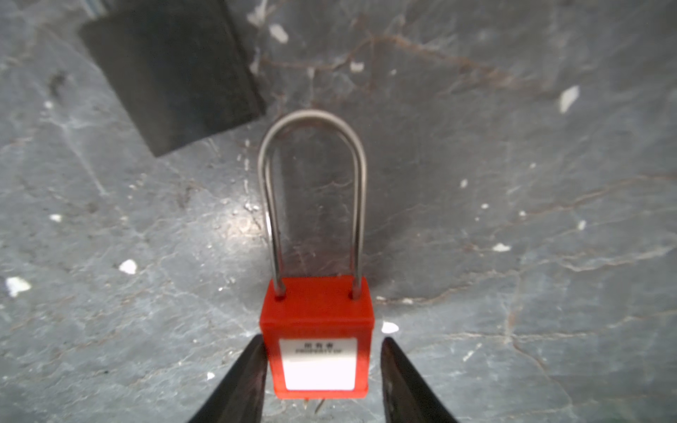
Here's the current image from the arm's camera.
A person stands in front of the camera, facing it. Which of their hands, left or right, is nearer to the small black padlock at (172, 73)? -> right
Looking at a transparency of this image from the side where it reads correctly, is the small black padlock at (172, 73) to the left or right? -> left
